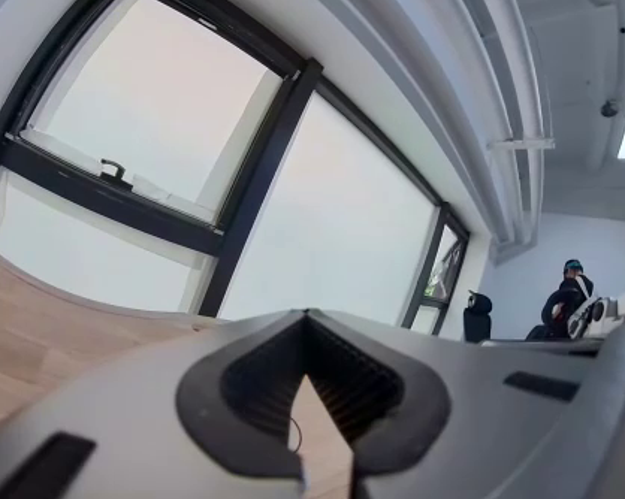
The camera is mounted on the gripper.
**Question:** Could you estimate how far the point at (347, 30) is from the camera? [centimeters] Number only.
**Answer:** 54.7

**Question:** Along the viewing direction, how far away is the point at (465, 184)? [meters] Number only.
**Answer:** 1.361

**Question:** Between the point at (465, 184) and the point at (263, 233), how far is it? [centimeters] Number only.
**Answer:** 138.8

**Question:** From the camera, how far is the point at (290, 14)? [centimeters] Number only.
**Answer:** 52.7

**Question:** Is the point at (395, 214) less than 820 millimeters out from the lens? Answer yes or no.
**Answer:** no

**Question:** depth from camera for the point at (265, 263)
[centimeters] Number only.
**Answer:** 96.9

